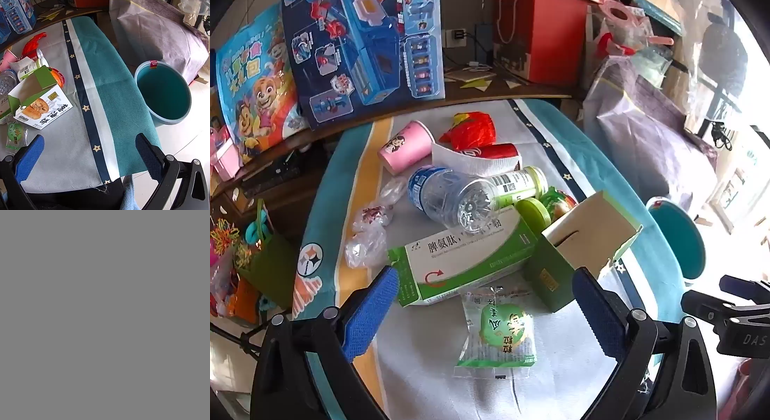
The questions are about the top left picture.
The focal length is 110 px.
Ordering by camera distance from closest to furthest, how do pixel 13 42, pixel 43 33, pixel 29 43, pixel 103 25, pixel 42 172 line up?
pixel 42 172
pixel 29 43
pixel 43 33
pixel 13 42
pixel 103 25

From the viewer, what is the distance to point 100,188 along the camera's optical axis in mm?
208

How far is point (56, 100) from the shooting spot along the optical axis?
0.596 ft

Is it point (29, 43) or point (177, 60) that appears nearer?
point (29, 43)

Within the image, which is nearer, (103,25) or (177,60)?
(177,60)

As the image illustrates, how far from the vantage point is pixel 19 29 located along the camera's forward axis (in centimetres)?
34.8

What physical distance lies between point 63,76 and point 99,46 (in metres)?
0.15

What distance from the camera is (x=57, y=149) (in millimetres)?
206

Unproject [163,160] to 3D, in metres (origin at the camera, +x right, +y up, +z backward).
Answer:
(0.047, -0.043, -0.070)

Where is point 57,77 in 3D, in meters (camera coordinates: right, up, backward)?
(-0.112, 0.067, -0.242)

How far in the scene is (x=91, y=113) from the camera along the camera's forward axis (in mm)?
237

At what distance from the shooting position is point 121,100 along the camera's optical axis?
24.9 cm

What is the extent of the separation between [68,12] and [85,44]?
1.212ft

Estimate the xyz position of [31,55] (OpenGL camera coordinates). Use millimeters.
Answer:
(-213, 149, -251)

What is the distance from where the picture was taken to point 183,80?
13.52 inches

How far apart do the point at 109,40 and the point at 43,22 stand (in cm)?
43.8

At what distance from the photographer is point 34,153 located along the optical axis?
0.08 metres

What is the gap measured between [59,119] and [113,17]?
1.850ft

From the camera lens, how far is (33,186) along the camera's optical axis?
0.17 metres

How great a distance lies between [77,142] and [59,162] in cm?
6.2

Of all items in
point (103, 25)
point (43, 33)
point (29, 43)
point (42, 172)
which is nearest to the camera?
point (42, 172)

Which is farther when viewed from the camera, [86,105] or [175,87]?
[175,87]

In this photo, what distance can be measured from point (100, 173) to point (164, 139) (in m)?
0.64
